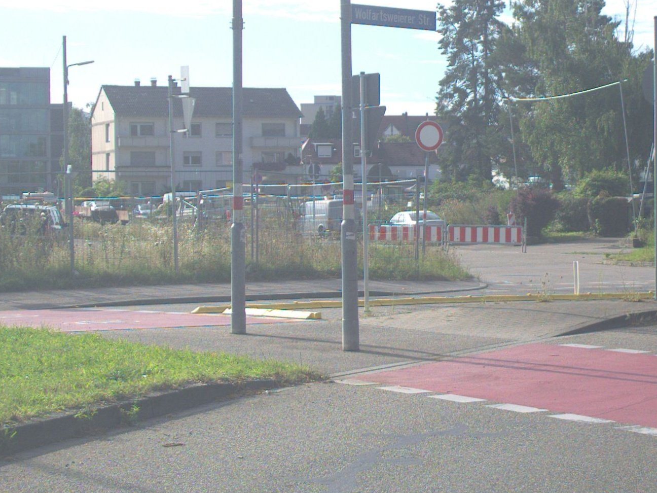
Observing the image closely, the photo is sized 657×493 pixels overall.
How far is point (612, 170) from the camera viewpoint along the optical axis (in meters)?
73.9

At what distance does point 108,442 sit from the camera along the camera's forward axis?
1106cm

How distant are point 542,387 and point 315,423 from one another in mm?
2933

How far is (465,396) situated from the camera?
44.6 feet

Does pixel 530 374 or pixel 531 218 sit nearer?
pixel 530 374

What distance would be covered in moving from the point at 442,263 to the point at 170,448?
22.5 meters

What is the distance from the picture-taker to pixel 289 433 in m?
11.5

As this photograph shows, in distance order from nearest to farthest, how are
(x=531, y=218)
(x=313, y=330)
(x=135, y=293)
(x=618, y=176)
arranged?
(x=313, y=330), (x=135, y=293), (x=531, y=218), (x=618, y=176)

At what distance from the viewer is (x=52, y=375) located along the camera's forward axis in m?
13.7

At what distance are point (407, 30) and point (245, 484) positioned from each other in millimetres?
9125

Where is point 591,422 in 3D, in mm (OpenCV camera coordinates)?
(1841, 1222, 12130)

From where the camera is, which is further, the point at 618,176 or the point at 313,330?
the point at 618,176

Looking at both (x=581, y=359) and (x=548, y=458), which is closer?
(x=548, y=458)

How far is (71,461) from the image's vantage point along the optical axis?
10203mm

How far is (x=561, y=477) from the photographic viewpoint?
9.74 metres

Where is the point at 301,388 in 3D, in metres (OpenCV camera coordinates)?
(-0.22, 1.15, 14.18)

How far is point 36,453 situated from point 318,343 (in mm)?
8092

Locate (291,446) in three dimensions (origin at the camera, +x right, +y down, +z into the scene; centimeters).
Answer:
(-23, 124, 1091)

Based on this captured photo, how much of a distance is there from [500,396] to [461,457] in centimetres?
315

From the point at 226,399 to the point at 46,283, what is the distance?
16.6 m

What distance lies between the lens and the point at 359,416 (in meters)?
12.4

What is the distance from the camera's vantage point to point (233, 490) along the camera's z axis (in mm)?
9261

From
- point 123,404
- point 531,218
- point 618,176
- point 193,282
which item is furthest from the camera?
point 618,176
